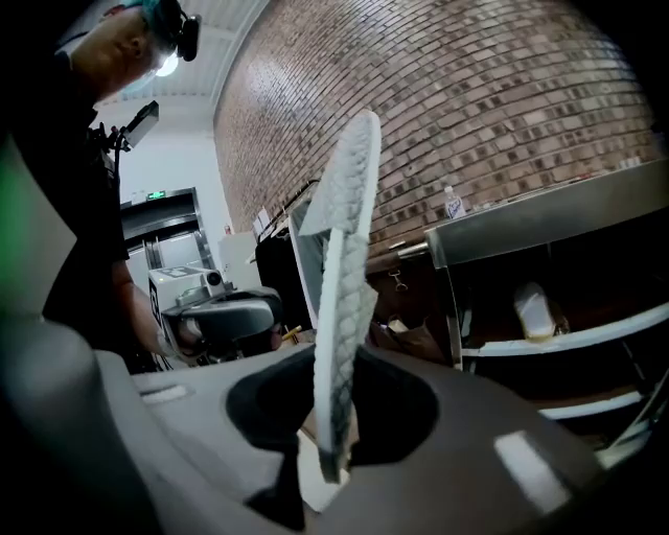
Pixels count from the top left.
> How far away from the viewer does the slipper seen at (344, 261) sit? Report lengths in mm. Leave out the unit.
88
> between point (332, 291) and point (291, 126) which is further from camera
point (291, 126)
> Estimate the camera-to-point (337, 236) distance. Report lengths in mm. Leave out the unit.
92
